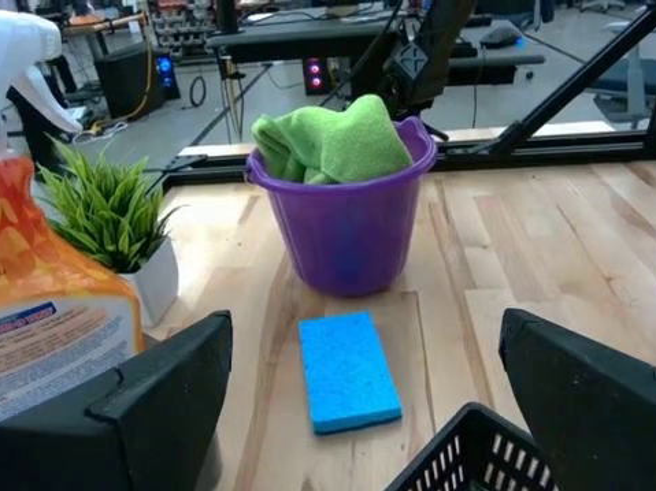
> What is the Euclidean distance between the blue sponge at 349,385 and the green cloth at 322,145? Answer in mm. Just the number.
190
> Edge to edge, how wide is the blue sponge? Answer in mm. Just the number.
61
